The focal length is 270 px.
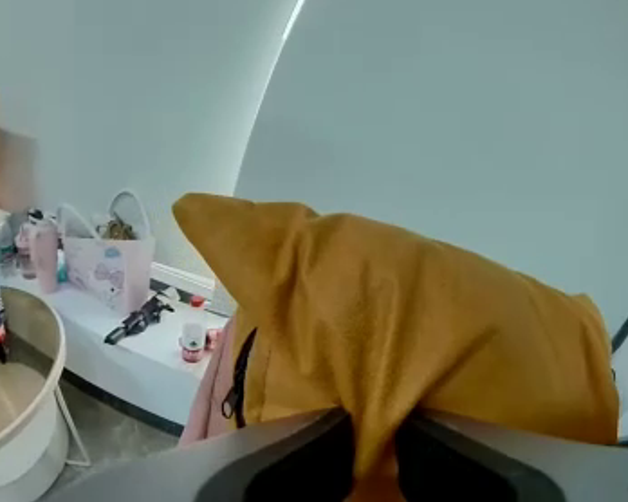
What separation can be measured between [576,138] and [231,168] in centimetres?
103.8

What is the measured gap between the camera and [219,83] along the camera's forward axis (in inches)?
28.31

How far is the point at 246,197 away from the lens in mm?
761

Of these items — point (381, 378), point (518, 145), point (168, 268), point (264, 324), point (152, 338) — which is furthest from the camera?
point (168, 268)

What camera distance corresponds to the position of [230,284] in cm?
12.0

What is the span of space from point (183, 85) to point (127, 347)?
77.0cm

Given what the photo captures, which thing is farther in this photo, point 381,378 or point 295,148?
point 295,148

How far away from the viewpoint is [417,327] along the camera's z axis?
0.326ft

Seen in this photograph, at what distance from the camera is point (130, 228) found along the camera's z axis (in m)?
0.920

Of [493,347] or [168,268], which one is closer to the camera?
[493,347]

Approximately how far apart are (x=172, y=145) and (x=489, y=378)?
954mm

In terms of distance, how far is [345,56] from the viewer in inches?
24.52

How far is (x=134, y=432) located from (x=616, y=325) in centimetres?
200.6

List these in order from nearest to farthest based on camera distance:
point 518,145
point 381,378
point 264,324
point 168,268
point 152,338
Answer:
point 381,378
point 264,324
point 518,145
point 152,338
point 168,268

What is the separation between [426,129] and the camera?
2.108 ft

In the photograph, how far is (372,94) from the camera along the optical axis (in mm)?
640

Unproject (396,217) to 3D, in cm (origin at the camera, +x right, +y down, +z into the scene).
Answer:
(22.0, -9.4, 72.0)

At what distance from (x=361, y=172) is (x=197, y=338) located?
24.43 inches

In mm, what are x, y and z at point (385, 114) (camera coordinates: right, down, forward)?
(171, -350, 649)

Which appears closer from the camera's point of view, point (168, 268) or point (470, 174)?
point (470, 174)

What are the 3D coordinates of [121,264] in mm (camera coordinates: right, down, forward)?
(-604, 31, 797)

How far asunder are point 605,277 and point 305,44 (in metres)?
1.264

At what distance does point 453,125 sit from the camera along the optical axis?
62.8 cm
